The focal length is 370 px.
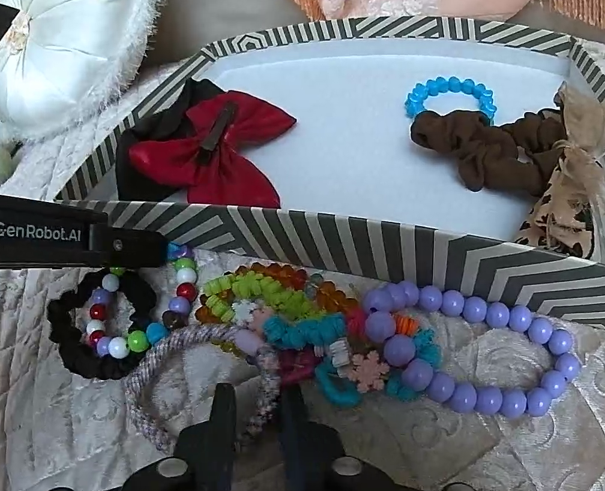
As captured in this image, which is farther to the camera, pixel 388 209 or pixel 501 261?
pixel 388 209

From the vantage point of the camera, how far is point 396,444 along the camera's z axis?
0.10 meters

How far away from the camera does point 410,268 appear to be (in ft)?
0.42

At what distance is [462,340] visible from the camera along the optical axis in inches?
4.74

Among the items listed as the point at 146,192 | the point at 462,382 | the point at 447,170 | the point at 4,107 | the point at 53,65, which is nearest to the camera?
the point at 462,382

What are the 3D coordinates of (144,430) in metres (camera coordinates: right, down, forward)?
(-0.057, 0.067, 0.115)

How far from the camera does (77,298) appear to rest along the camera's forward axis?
6.60 inches

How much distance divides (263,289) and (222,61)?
0.945 feet

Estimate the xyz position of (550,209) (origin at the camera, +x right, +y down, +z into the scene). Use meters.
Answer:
(0.087, -0.016, 0.109)

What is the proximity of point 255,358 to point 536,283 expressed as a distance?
0.331 feet

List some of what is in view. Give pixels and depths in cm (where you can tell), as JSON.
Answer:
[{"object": "blue bracelet", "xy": [451, 96]}, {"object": "lilac woven bracelet", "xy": [174, 357]}, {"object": "red bow", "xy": [210, 153], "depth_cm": 18.5}, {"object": "tray", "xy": [367, 237], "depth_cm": 12.3}, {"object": "white round cushion", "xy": [66, 45], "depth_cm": 35.5}, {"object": "bead bracelet", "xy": [107, 343]}]

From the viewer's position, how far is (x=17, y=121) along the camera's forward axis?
1.416ft

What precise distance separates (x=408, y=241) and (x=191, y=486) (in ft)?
0.31

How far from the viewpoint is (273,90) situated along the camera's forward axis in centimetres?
27.9

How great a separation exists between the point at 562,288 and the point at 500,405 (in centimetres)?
4.3

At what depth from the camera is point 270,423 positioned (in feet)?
0.38

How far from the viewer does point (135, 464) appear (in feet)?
0.37

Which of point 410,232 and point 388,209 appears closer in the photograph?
point 410,232
